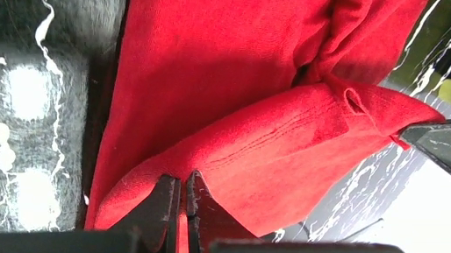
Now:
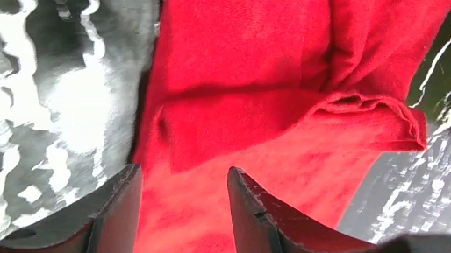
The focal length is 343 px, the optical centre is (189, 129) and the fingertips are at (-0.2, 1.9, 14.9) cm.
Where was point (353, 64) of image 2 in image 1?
[359, 18]
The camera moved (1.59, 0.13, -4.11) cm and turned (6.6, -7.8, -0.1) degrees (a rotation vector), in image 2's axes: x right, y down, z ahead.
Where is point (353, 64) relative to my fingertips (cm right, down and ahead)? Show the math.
Same point in image 1: (359, 18)
Lens distortion: small
Without the rotation = (359, 18) rotated by (-6.6, 7.8, 0.1) degrees = (415, 54)
Disparity in x = 415 - 353 = 62 px
Pixels from centre = 415 - 189 = 226 px
Depth = (focal length * move right - pixels from centre * move ahead) / disparity = (343 * 1.59 - 226 * (-4.11)) / 62 = (545.37 - (-928.86)) / 62 = 1474.23 / 62 = 23.8 cm
Right of the camera = (x - centre x) * depth / focal length = (353 - 189) * 23.8 / 343 = 11.4 cm
Down from the camera = (y - centre y) * depth / focal length = (64 - 129) * 23.8 / 343 = -4.5 cm
From the fingertips = (right, down, depth) - fingertips = (11.4, -4.5, 23.8) - (-0.2, 1.9, 14.9) = (11.6, -6.4, 8.9) cm
Between the fingers? no
